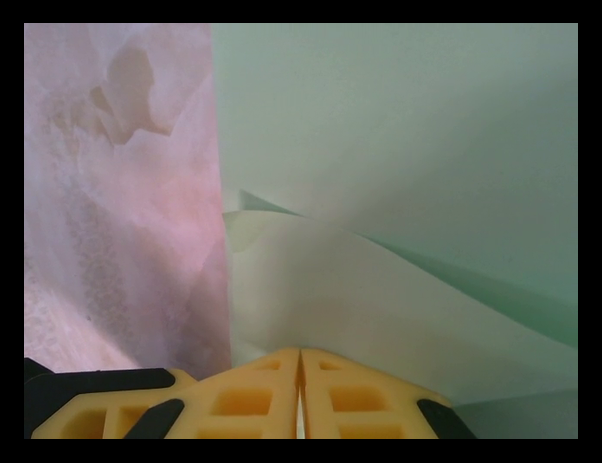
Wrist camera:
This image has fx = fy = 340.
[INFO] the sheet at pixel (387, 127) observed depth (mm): 63
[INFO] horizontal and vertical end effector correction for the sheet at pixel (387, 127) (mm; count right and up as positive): (15, 63)
